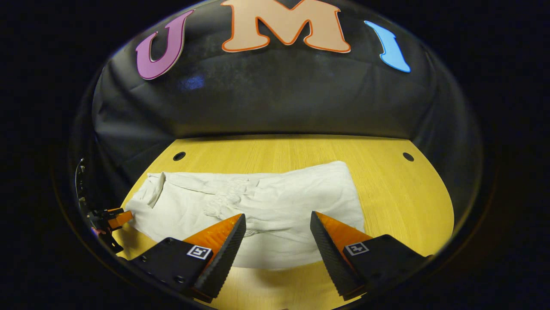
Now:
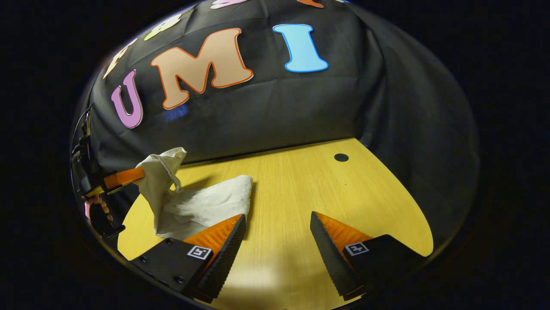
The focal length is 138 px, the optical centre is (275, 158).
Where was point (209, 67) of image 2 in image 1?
[305, 23]
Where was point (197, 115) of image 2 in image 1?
[270, 70]
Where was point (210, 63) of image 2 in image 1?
[307, 21]
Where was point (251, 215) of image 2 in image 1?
hidden
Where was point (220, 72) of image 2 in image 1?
[316, 33]
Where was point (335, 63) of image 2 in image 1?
[414, 71]
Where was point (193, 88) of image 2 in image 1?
[278, 37]
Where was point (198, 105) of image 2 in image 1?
[276, 58]
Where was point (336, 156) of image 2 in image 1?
[404, 155]
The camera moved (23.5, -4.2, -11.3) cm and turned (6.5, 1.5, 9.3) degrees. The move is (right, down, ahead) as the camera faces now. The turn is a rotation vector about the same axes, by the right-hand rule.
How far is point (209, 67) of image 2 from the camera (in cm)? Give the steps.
Match in image 1: (305, 23)
Lens distortion: too large to triangulate
Depth ≈ 33.4 cm
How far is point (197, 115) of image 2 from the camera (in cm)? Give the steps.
Match in image 1: (270, 70)
Lens distortion: too large to triangulate
Depth ≈ 44.1 cm
